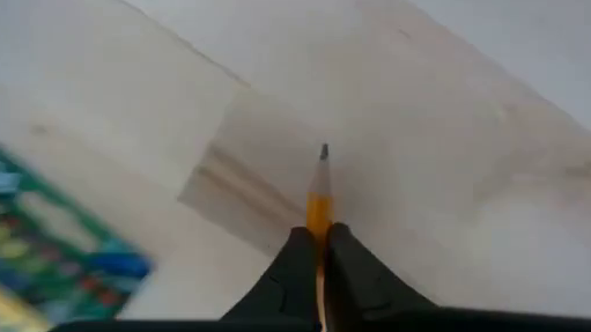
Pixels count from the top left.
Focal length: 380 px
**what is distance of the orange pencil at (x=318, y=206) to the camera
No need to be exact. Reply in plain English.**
114 millimetres.

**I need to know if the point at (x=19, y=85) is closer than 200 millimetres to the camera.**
Yes.

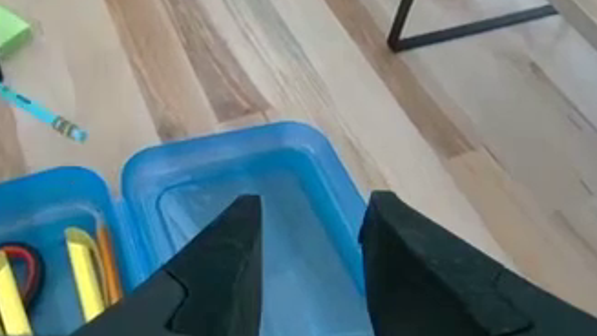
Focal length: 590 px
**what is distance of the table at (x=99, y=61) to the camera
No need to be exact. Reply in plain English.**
436 millimetres.

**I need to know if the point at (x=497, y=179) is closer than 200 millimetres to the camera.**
No.

